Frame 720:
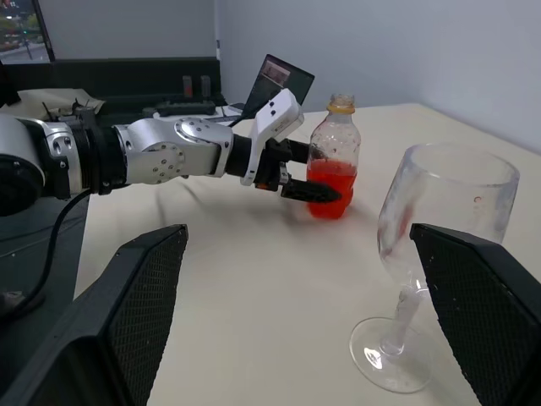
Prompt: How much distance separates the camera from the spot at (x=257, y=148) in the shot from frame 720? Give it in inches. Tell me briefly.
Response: That's 13.8 inches.

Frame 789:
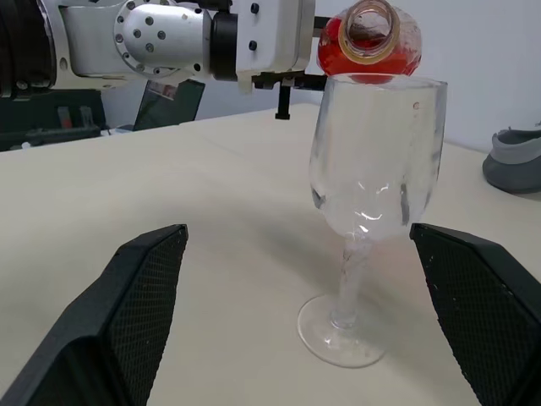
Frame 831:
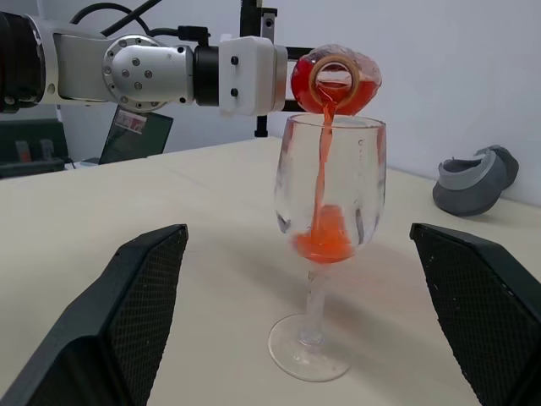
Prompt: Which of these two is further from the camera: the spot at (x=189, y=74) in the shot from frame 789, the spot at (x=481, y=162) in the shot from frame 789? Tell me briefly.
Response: It would be the spot at (x=481, y=162) in the shot from frame 789.

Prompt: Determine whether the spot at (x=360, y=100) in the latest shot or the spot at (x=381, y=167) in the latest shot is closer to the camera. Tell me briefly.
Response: The spot at (x=381, y=167) in the latest shot, it seems.

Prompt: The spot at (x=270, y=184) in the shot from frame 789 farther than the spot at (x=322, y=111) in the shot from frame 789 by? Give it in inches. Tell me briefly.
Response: Around 11.2 inches, I think.

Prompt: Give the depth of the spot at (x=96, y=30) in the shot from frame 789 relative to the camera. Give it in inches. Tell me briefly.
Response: 9.1 inches.

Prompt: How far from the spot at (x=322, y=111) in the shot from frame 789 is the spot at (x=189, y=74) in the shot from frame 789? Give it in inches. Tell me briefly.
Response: About 5.1 inches, straight-line.

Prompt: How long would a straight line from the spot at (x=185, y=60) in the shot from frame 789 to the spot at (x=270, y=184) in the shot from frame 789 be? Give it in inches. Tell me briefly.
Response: I'd say 9.5 inches.

